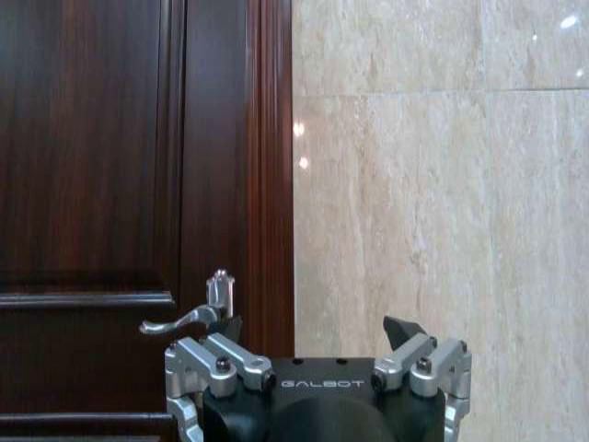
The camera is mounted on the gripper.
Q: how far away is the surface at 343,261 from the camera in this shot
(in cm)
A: Roughly 36.0 cm.
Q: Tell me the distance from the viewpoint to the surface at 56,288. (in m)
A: 0.477 m, roughly.
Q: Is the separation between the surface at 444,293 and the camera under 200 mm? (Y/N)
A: N
